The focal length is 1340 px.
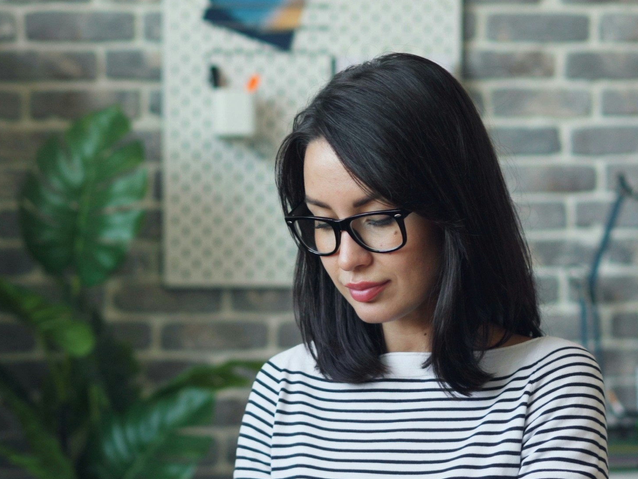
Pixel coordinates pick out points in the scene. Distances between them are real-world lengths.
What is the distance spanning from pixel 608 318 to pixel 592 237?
20 cm

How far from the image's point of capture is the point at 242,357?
3.08 meters

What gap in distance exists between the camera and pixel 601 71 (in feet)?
10.7

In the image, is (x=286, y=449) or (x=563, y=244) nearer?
(x=286, y=449)

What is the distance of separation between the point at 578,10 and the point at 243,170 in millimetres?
888

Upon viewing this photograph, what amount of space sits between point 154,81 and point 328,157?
1.64 meters

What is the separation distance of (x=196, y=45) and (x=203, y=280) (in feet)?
1.76

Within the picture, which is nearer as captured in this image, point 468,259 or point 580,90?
point 468,259

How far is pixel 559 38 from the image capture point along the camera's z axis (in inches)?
127

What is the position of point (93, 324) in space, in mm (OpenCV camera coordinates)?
(-494, 186, 2896)

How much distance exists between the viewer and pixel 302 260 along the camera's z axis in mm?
1665

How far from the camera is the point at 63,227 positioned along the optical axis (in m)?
2.76

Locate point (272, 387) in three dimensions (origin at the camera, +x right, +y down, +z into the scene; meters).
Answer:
(-0.06, 0.18, 1.66)

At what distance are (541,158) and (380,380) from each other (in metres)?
1.70

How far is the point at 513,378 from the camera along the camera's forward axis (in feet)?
5.04

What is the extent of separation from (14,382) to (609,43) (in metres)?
1.60

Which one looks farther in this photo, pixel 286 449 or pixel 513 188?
pixel 513 188

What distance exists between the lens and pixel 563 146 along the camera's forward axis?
10.6 feet

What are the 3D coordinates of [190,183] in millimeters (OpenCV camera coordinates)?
(-295, -128, 3065)

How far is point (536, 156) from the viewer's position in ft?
10.6

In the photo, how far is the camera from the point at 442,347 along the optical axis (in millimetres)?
1554
